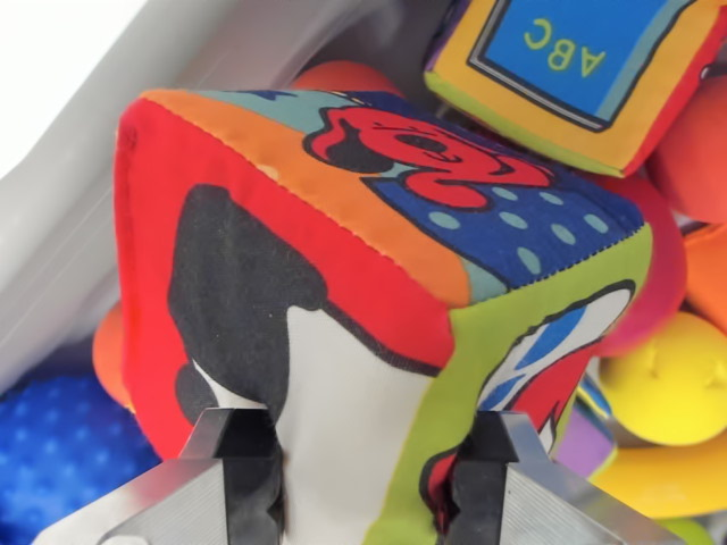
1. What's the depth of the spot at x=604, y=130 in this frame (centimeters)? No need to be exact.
~19 cm
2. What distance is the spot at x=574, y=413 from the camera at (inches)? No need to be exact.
~9 in
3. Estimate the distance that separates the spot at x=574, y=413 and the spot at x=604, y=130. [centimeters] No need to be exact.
~11 cm
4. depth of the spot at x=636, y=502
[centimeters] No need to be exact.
~29 cm
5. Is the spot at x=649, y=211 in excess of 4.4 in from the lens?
yep
